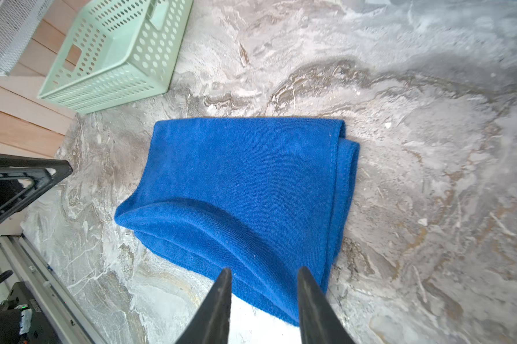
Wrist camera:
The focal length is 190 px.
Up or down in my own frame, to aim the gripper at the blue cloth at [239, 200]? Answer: down
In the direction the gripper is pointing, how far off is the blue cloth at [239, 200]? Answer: roughly 121 mm
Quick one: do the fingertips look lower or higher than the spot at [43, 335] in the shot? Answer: higher
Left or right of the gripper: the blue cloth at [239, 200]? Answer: left
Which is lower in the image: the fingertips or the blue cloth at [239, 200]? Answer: the fingertips
